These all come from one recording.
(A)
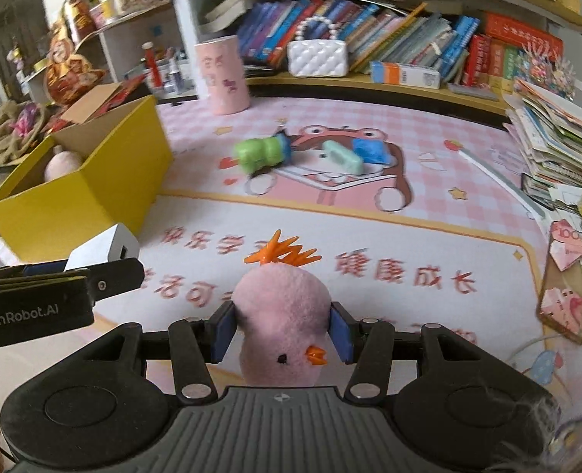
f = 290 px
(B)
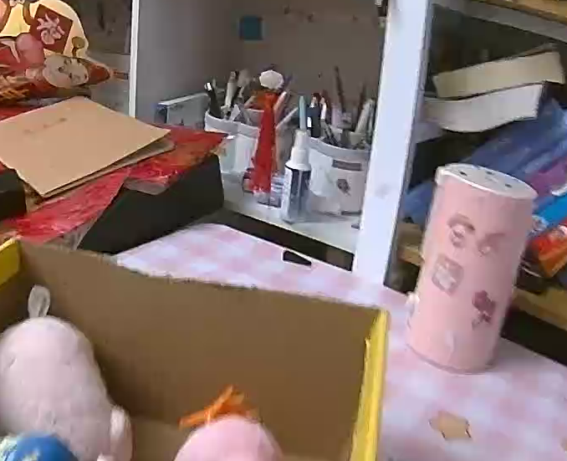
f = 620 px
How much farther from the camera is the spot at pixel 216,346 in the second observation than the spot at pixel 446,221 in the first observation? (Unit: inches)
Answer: 3.2 in
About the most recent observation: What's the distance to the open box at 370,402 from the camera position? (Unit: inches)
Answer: Approximately 10.8 in
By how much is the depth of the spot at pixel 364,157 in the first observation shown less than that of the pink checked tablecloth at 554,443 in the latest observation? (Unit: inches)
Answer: 3.0 in
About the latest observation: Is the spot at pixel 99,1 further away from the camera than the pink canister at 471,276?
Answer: Yes
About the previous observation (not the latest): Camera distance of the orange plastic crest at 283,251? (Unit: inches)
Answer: Approximately 6.1 in
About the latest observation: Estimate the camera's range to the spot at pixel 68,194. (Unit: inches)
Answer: Approximately 26.1 in
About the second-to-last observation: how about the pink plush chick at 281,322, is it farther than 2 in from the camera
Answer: Yes
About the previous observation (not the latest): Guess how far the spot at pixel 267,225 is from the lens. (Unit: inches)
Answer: Approximately 12.0 in
